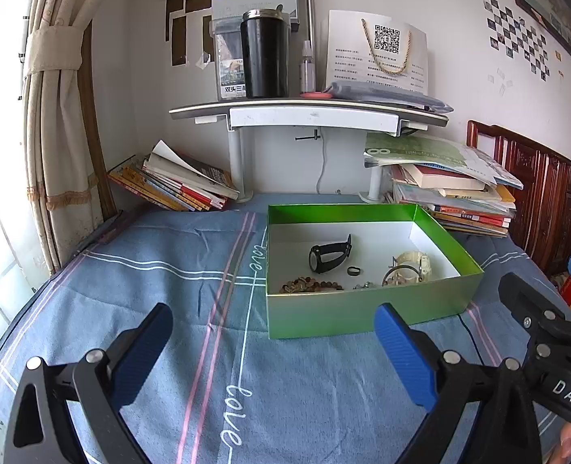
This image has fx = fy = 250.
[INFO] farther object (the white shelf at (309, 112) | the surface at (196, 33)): the surface at (196, 33)
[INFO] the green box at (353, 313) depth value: 9.8 inches
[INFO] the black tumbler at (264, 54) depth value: 12.4 inches
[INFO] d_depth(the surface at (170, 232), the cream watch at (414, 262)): 4.9 inches
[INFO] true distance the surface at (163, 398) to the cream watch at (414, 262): 14.9 inches
